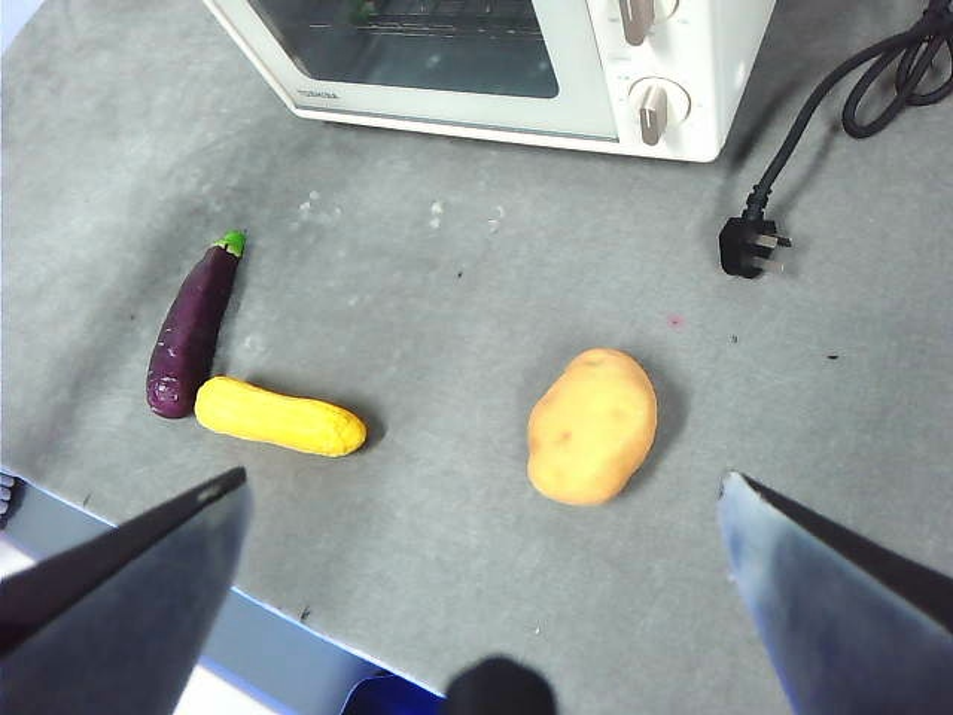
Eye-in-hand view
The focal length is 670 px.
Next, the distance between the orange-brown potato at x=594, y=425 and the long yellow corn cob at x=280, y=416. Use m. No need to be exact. roughly 0.21 m
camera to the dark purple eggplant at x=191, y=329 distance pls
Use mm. I'd estimate 512 mm.
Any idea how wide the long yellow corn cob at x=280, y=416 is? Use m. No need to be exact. About 0.03 m, judging by the image.
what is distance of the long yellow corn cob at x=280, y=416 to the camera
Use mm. Maybe 444 mm.
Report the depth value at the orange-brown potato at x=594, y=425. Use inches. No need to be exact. 14 in or so.
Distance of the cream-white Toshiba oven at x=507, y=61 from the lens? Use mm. 424 mm.
